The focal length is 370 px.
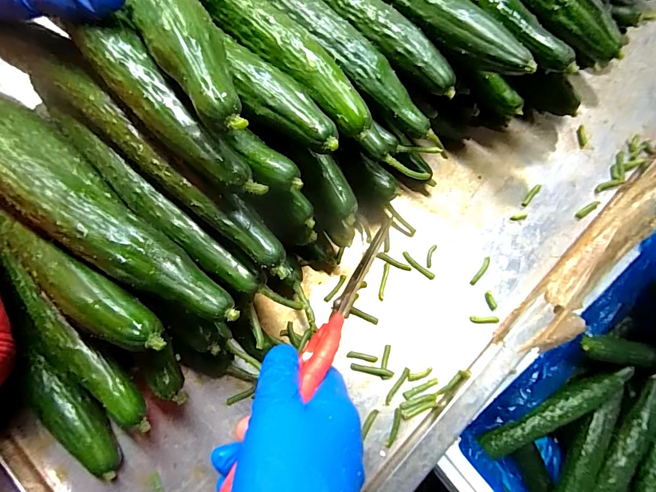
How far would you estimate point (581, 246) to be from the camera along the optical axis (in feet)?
1.039

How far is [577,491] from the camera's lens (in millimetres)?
470

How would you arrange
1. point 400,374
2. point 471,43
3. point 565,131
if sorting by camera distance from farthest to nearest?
point 565,131 → point 400,374 → point 471,43

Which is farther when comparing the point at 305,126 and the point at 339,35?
the point at 339,35

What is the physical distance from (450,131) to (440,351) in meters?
0.202

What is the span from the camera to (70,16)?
0.208 metres

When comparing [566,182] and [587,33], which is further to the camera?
[566,182]

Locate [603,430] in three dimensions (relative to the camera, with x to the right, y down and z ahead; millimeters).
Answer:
(361, 242, 488)

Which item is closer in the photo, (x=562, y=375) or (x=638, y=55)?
(x=638, y=55)

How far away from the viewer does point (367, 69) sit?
0.285 m

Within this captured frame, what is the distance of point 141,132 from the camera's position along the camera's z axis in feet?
0.735

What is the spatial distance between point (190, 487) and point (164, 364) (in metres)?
0.115

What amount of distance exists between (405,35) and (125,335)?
278 millimetres

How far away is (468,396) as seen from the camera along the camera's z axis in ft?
0.943

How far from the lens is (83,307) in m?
0.202

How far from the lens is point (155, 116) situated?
0.657 ft

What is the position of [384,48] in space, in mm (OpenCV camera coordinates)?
(44, -153, 292)

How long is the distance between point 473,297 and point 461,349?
47 mm

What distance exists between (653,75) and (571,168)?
148 millimetres

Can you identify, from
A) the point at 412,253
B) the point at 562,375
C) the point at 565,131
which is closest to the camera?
the point at 412,253

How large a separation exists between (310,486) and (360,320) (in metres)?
0.177

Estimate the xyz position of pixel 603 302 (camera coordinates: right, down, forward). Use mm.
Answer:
(357, 74, 484)

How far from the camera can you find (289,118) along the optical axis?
0.219 metres
